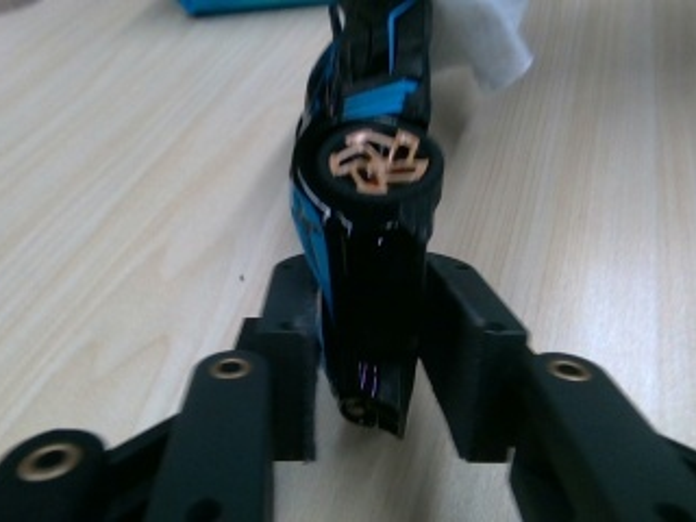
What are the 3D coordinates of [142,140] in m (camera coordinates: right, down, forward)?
(-0.091, -0.054, 0.205)

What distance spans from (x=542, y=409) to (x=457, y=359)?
0.02m

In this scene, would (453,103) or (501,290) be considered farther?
(453,103)

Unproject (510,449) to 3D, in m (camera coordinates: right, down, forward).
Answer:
(0.026, 0.030, 0.077)

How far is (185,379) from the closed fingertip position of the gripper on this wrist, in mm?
59

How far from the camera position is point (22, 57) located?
0.893 feet

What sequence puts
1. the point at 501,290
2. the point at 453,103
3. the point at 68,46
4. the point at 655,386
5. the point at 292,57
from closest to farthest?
the point at 655,386, the point at 501,290, the point at 453,103, the point at 292,57, the point at 68,46

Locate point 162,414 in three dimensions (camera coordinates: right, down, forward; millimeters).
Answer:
(-49, 41, 122)

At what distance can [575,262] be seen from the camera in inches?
5.63

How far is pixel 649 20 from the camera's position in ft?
0.73

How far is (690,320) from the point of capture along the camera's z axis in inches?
5.03

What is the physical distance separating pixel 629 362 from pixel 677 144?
0.09 metres

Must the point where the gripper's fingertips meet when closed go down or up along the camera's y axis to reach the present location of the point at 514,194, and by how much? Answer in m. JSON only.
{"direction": "up", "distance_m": 0.030}

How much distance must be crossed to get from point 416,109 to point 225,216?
105 millimetres

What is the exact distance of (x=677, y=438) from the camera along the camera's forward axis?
0.11m

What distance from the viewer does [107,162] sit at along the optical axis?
198 millimetres

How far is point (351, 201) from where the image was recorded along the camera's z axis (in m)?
0.07

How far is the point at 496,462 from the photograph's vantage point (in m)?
0.08

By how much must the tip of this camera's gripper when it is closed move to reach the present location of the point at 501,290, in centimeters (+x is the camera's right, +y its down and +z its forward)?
(4.0, 0.1, 2.5)

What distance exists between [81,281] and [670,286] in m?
0.18

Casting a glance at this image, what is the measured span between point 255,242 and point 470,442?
105 mm

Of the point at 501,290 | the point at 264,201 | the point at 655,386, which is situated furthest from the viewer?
the point at 264,201

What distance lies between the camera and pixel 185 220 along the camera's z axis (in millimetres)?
171

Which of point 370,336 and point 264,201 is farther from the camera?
point 264,201

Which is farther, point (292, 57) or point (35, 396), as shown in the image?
point (292, 57)

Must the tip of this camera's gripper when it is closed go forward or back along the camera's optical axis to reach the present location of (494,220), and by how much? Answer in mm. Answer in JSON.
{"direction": "forward", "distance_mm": 42}

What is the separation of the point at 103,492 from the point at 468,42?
0.16 metres
